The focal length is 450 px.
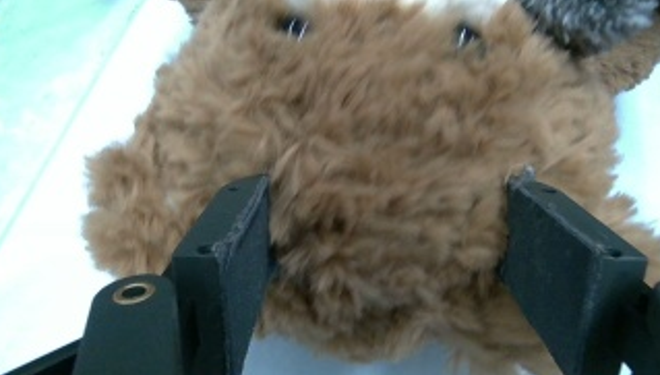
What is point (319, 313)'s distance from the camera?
93 mm

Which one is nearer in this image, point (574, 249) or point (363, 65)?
point (574, 249)

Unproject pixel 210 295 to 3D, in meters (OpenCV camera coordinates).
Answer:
(-0.018, 0.016, 0.067)

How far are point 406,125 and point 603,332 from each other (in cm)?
5.0

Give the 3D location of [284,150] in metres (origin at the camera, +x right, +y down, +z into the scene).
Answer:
(-0.009, -0.008, 0.093)

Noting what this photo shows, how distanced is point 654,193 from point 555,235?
0.160 meters

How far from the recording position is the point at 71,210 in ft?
0.721

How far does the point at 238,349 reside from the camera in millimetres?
74

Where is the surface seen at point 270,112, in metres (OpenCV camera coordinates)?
(-0.012, -0.016, 0.094)

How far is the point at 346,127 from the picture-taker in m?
0.092

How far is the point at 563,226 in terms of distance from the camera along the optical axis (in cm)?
7.3

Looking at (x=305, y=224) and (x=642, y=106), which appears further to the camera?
(x=642, y=106)

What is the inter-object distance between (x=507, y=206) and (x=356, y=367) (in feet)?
0.344

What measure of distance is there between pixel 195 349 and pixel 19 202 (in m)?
0.205

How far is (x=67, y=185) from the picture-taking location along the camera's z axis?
22.8cm

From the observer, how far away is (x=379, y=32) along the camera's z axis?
0.095 meters

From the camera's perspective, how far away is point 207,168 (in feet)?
0.317

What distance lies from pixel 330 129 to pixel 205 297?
42mm

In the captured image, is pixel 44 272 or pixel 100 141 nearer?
pixel 44 272

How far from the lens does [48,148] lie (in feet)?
0.791

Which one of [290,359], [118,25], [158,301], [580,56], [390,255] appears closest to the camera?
[158,301]

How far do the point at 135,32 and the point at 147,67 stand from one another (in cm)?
3.5

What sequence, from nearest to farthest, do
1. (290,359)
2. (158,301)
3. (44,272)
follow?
1. (158,301)
2. (290,359)
3. (44,272)
